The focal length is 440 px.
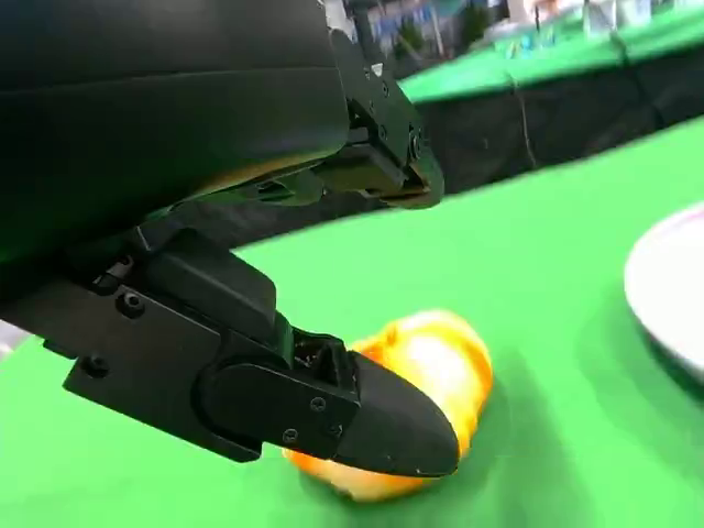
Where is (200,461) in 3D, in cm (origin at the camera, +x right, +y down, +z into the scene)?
(-8.5, 10.7, 23.4)

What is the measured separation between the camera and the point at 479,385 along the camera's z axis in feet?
0.596

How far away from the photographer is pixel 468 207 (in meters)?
0.451

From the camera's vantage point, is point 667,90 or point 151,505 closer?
point 151,505

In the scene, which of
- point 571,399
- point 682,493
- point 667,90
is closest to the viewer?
point 682,493

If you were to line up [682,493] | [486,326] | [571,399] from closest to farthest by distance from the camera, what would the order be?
1. [682,493]
2. [571,399]
3. [486,326]

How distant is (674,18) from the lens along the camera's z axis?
695 millimetres

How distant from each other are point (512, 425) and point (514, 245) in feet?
0.602

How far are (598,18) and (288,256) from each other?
703mm

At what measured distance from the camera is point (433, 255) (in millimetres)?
372

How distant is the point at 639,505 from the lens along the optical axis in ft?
0.473

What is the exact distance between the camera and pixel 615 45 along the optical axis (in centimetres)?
71.7

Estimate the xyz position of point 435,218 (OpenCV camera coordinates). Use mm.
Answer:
(80, -49, 452)

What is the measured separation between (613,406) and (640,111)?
74.0cm

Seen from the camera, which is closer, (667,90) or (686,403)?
(686,403)

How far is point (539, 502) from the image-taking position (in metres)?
0.157

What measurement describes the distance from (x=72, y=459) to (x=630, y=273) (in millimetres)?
343

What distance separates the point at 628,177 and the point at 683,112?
484 millimetres

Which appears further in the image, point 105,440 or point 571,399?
point 105,440

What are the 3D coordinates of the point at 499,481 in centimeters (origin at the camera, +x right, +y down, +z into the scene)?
(5.6, 8.5, 16.9)

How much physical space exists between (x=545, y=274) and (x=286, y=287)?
0.229 meters

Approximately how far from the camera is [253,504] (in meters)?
0.196

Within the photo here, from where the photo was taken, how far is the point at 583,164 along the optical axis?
1.502ft
